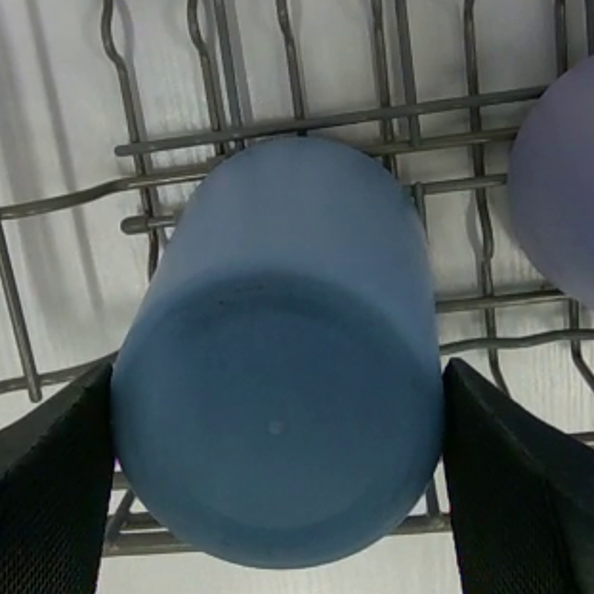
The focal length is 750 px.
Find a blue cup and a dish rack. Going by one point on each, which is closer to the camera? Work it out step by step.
Blue cup: pixel (279, 381), depth ≈ 12.6 cm
Dish rack: pixel (407, 127), depth ≈ 25.2 cm
Comparison: 12.6 < 25.2
Answer: blue cup
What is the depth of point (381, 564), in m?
0.303
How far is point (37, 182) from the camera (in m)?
0.271
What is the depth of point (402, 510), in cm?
13.3
